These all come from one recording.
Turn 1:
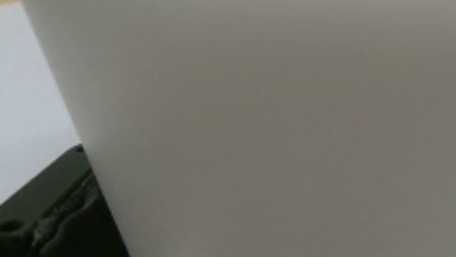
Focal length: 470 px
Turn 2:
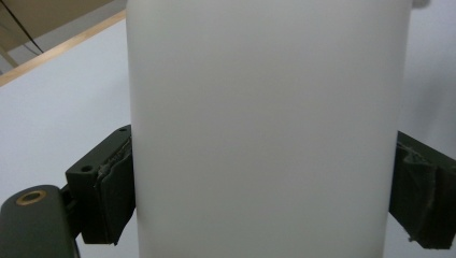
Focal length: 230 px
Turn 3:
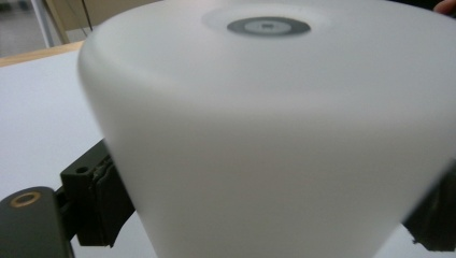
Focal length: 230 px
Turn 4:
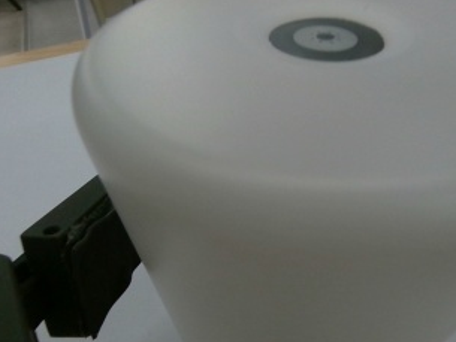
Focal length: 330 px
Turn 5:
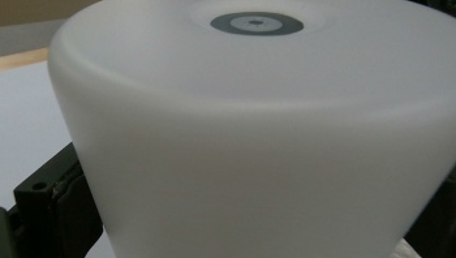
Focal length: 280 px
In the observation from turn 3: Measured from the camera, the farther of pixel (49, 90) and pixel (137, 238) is pixel (49, 90).
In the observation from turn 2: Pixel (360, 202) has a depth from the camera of 6 centimetres.
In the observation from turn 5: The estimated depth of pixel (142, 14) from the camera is 7 centimetres.
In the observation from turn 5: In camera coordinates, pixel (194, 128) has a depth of 4 centimetres.
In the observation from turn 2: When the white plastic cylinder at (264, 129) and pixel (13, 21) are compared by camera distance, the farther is pixel (13, 21).
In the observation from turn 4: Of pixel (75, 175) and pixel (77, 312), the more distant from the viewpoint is pixel (75, 175).
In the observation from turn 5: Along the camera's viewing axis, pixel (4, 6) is 122 centimetres out.
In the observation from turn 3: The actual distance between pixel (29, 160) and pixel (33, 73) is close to 15 centimetres.
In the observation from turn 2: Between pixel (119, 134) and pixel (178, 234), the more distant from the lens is pixel (119, 134).
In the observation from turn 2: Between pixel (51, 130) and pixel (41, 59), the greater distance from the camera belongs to pixel (41, 59).
